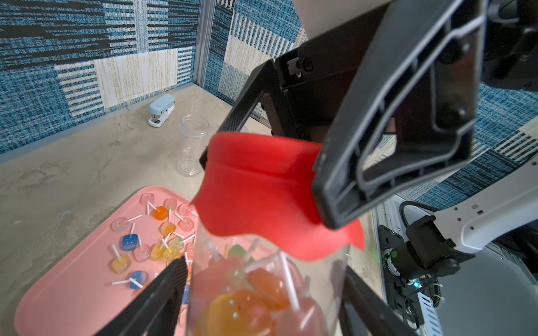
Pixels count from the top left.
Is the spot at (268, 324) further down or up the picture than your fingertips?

down

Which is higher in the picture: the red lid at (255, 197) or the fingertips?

the red lid at (255, 197)

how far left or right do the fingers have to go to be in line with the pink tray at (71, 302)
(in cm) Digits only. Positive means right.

-22.9

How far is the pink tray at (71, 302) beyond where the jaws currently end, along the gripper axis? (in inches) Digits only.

2.7

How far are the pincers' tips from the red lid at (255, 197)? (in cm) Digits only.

5.9

